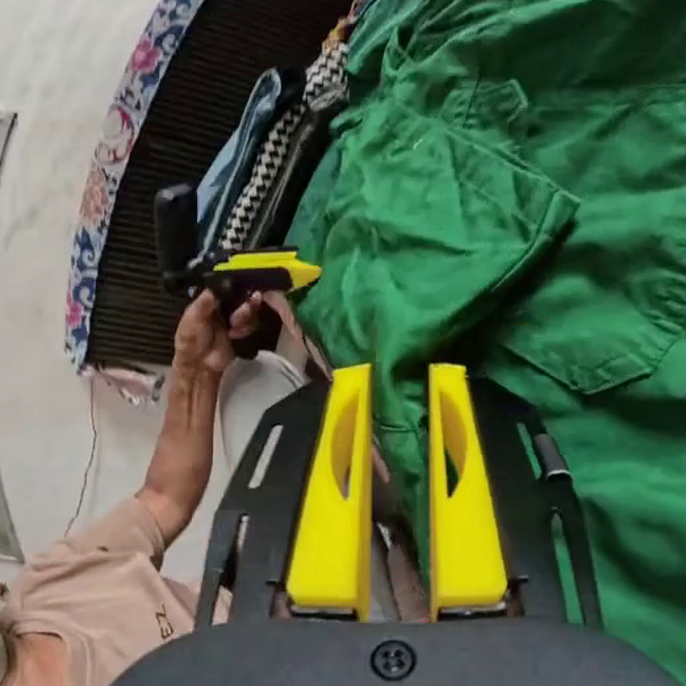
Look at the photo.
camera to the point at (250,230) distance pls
788 millimeters.
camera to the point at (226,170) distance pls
726 millimeters.
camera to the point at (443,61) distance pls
298 millimeters.
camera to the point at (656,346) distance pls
130 millimeters.
